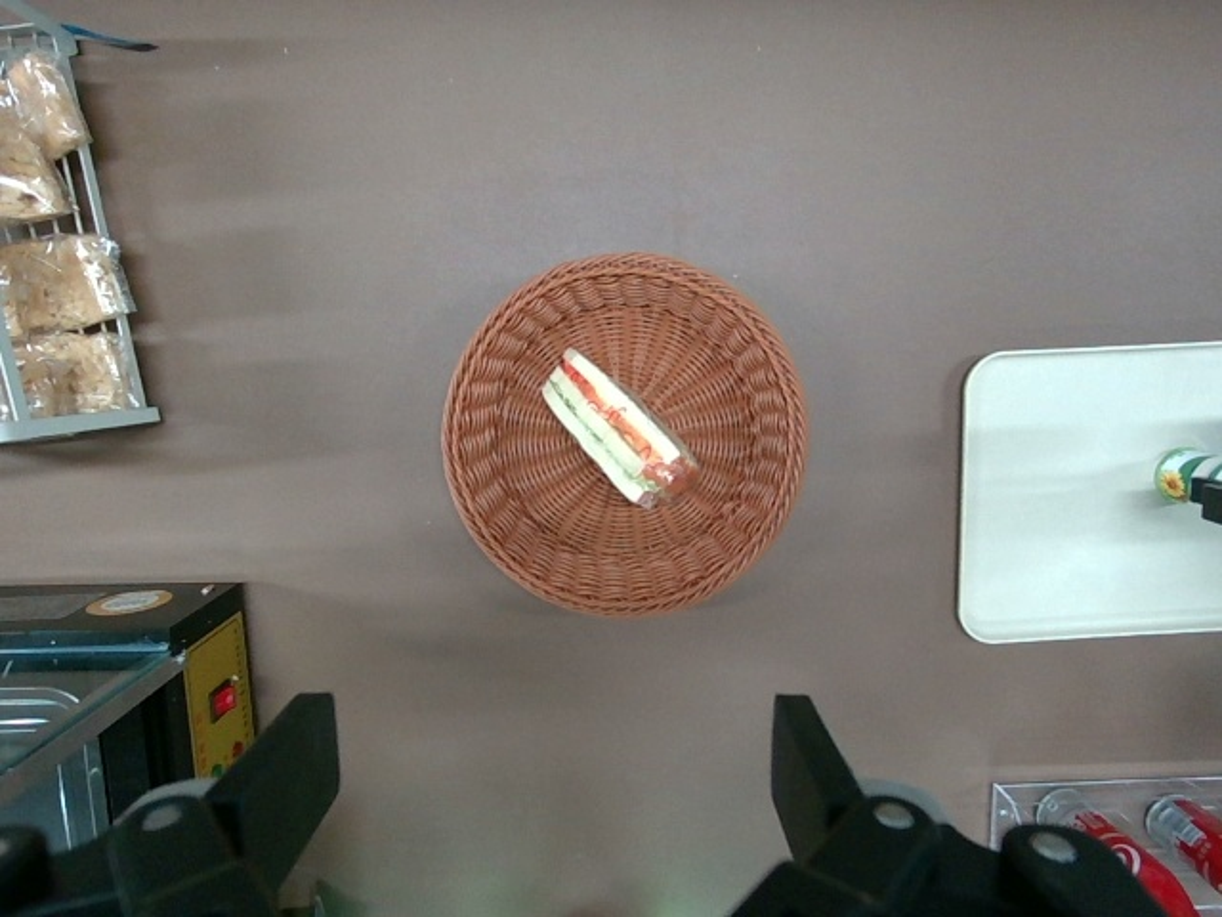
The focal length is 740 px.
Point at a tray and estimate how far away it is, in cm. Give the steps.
Location: (1070, 497)
Edges: (1089, 348), (1089, 637)
Apparent span = 637 - 348 = 289 px
Physical span ≈ 25.4 cm
Distance from the camera = focal length * physical span / apparent span = 740 * 25.4 / 289 = 65.0 cm
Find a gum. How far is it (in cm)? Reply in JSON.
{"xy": [1180, 474], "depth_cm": 60.6}
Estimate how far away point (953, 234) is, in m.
0.601
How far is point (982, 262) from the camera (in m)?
0.605
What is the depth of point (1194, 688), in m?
0.669
